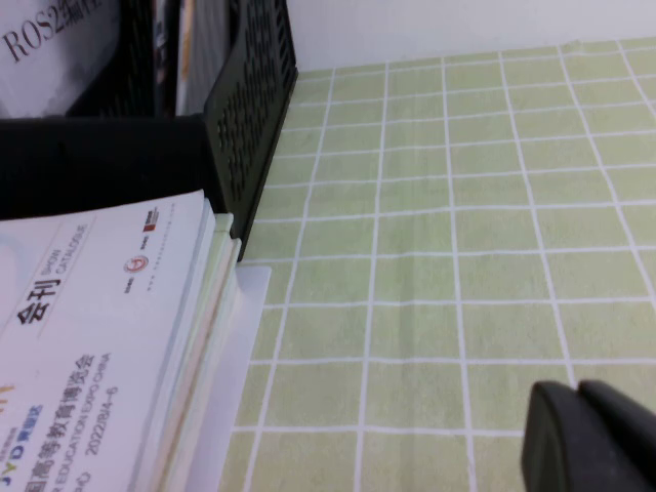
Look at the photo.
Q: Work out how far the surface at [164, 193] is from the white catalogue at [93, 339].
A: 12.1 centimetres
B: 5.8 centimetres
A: A: 12.1 centimetres
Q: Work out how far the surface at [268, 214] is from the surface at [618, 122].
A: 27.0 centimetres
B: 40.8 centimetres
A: A: 27.0 centimetres
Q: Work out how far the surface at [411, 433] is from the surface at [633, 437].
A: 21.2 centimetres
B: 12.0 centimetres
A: A: 21.2 centimetres
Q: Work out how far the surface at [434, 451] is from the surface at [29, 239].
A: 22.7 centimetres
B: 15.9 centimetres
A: A: 22.7 centimetres
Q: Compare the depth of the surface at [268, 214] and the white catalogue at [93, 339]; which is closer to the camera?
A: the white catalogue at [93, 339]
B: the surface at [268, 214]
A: A: the white catalogue at [93, 339]
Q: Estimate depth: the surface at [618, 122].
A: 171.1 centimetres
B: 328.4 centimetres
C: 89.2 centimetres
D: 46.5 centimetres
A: D: 46.5 centimetres
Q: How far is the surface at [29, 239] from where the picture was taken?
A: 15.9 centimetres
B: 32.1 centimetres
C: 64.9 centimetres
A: B: 32.1 centimetres
